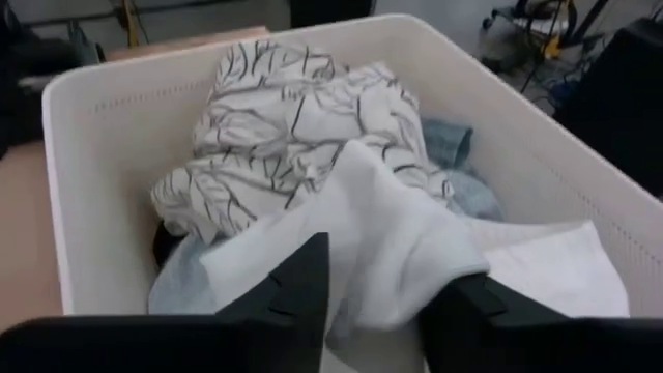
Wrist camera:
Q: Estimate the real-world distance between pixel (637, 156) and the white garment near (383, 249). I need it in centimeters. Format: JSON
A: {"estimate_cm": 222}
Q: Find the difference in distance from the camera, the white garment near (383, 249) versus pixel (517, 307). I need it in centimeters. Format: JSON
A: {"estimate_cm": 4}
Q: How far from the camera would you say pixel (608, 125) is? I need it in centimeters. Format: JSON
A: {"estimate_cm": 173}
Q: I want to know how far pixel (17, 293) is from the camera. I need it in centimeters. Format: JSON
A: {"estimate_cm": 33}
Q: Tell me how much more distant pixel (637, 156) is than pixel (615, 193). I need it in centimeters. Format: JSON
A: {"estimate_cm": 148}
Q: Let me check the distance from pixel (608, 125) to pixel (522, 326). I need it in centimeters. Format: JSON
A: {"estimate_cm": 220}
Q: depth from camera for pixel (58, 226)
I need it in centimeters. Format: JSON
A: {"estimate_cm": 15}
